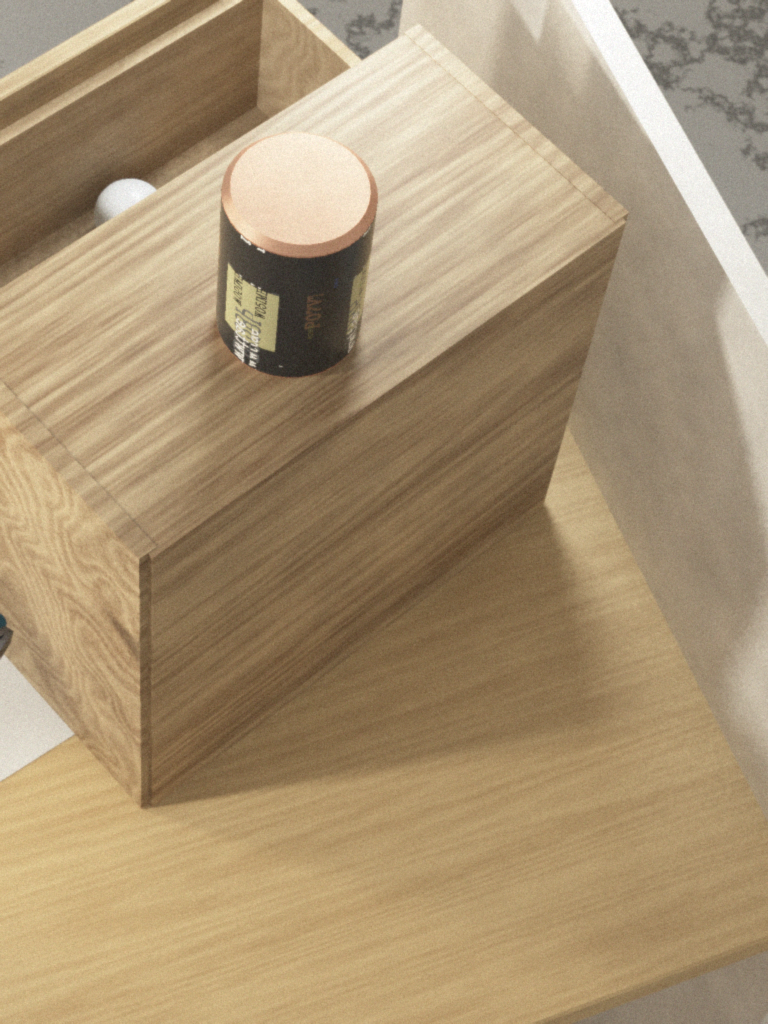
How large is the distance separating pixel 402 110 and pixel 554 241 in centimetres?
11.6

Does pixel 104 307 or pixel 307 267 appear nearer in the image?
pixel 307 267

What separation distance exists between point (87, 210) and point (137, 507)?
0.32 meters

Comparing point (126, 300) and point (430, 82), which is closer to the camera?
point (126, 300)

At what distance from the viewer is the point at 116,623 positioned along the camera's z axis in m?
1.18

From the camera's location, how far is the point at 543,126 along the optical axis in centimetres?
140.9

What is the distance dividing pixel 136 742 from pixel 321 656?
147 millimetres

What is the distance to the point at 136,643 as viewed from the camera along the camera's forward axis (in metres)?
1.17

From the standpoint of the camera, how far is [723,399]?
1273 millimetres

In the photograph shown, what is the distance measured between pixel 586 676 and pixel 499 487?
135mm

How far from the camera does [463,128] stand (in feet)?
4.08

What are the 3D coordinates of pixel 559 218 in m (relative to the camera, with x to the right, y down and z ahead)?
(0.093, -0.156, 1.220)

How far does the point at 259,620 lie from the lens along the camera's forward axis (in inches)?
49.58

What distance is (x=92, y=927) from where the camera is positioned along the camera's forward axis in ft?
4.32

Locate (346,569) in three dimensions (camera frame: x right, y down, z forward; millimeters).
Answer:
(-21, 33, 1301)

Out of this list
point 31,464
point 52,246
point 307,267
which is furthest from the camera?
point 52,246

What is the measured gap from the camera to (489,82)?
1474 mm
